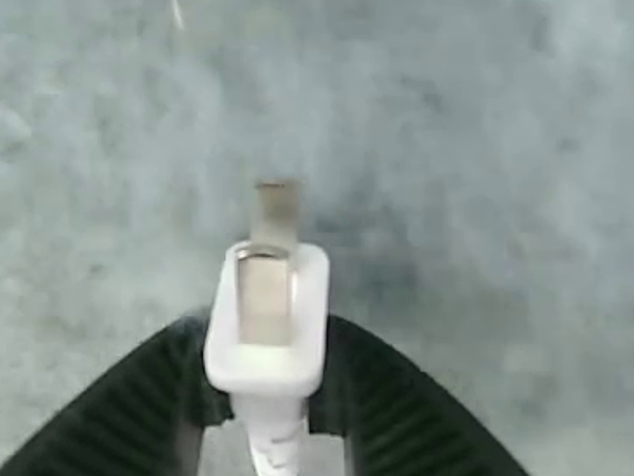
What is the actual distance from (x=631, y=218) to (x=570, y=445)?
0.153ft

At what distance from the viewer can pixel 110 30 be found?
4.27 inches

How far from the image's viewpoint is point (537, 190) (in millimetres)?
101

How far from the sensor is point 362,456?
0.099m

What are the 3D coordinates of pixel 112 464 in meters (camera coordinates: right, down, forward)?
(-0.024, 0.027, 0.095)

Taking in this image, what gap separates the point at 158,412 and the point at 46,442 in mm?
14

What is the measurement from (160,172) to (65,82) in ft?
0.063

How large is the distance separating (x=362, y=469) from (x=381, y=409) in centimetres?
1.0

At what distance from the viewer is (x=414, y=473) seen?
3.74 inches

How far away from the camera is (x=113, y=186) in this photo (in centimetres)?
12.8

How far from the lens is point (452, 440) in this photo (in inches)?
3.90

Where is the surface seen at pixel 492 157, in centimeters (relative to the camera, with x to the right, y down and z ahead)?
(2.3, -1.0, 10.1)

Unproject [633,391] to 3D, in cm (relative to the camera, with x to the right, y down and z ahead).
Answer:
(4.7, 2.3, 11.7)

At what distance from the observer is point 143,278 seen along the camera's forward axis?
0.139 meters

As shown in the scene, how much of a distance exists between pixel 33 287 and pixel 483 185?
0.092 metres

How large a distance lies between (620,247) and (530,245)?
0.038 feet

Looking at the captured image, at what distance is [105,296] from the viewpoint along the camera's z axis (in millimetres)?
146

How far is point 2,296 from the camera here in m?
0.157
